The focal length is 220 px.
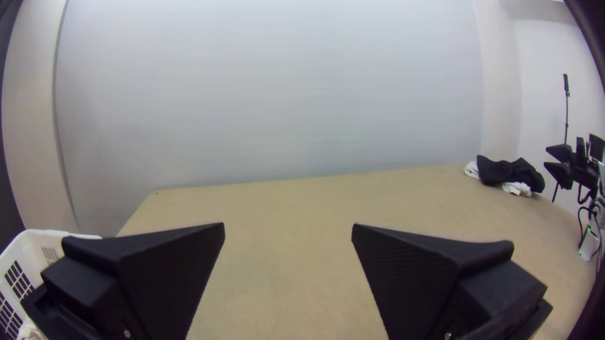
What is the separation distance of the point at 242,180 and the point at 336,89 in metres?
0.374

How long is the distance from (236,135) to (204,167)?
124 millimetres

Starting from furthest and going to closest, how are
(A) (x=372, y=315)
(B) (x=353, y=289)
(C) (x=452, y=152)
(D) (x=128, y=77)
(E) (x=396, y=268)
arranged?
(C) (x=452, y=152)
(D) (x=128, y=77)
(B) (x=353, y=289)
(A) (x=372, y=315)
(E) (x=396, y=268)

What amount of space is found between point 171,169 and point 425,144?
891mm

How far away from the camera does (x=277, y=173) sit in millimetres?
619

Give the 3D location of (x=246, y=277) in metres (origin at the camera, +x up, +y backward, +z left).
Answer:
(-0.118, -0.225, 0.047)

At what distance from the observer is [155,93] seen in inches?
18.40

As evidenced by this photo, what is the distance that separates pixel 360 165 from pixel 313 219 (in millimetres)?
401

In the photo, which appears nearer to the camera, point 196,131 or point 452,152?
point 196,131

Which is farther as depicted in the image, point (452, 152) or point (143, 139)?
point (452, 152)

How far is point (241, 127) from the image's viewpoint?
0.554 metres

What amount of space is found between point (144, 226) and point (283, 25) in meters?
0.572

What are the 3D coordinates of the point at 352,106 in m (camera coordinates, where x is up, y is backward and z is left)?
(0.204, -0.608, -0.195)

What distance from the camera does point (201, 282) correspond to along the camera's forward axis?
8.0 centimetres

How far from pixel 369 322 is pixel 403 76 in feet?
2.391

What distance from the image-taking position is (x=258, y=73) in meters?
0.519

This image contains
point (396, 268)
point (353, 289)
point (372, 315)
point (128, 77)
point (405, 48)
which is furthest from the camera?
point (405, 48)

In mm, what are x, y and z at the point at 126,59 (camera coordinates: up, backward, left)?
(314, -409, 439)

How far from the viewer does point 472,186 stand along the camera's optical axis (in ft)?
1.419

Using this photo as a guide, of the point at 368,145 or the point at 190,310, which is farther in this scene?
the point at 368,145

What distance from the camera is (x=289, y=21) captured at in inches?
19.09

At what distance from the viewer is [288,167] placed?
62.2cm

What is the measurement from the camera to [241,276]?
0.744 feet
